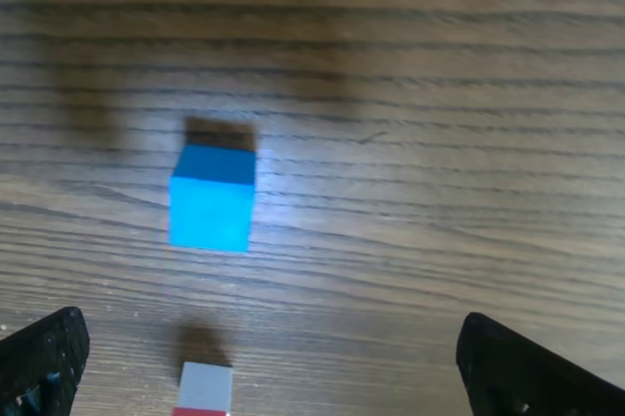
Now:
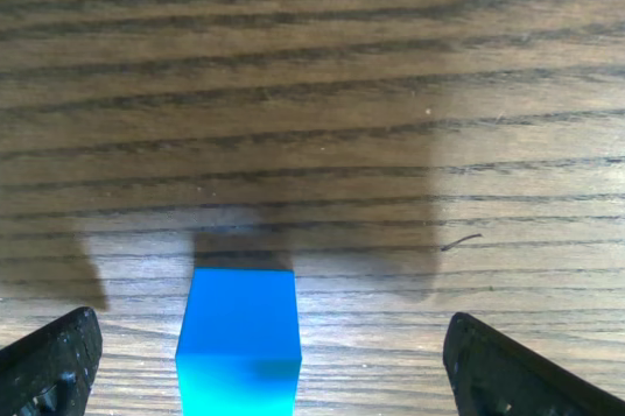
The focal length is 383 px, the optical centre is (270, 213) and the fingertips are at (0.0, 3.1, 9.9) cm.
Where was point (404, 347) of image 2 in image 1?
[337, 231]
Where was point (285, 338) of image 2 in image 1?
[245, 179]
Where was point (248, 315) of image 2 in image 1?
[221, 167]
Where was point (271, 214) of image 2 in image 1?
[242, 103]
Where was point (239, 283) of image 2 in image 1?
[217, 152]
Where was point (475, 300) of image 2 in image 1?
[386, 190]
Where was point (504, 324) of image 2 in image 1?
[408, 215]
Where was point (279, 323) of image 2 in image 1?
[242, 174]
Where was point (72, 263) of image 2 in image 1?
[96, 133]
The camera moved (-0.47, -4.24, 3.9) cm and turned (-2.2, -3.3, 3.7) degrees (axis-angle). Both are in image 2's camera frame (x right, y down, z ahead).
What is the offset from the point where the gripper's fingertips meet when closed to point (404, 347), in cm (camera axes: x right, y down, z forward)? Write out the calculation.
Same point in image 1: (337, 231)
Lens distortion: small
Without the rotation = (337, 231) rotated by (2.2, 3.3, -3.7) degrees = (360, 211)
Disparity in y = 211 - 347 = -136 px
Pixels from centre = 211 - 213 = -2 px
Depth = (focal length × move down - pixels from centre × move ahead) / disparity = (383 × (-4.24) - (-2) × 3.9) / (-136) = (-1623.92 - (-7.8)) / (-136) = -1616.12 / (-136) = 11.9 cm
Right of the camera = (x - centre x) × depth / focal length = (404 - 270) × 11.9 / 383 = 4.2 cm
Down from the camera = (y - centre y) × depth / focal length = (347 - 213) × 11.9 / 383 = 4.2 cm
From the fingertips = (right, down, depth) - fingertips = (4.2, 4.2, 11.9) - (0.0, 3.1, 9.9) = (4.2, 1.1, 2.0) cm
Between the fingers? no
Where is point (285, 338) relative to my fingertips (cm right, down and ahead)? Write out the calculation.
Same point in image 1: (245, 179)
Lens distortion: small
Without the rotation = (245, 179) rotated by (2.2, 3.3, -3.7) degrees = (264, 165)
Disparity in y = 165 - 338 = -173 px
Pixels from centre = 165 - 213 = -48 px
Depth = (focal length × move down - pixels from centre × move ahead) / disparity = (383 × (-4.24) - (-48) × 3.9) / (-173) = (-1623.92 - (-187.2)) / (-173) = -1436.72 / (-173) = 8.3 cm
Right of the camera = (x - centre x) × depth / focal length = (285 - 270) × 8.3 / 383 = 0.3 cm
Down from the camera = (y - centre y) × depth / focal length = (338 - 213) × 8.3 / 383 = 2.7 cm
From the fingertips = (right, down, depth) - fingertips = (0.3, 2.7, 8.3) - (0.0, 3.1, 9.9) = (0.3, -0.4, -1.6) cm
Between the fingers? maybe
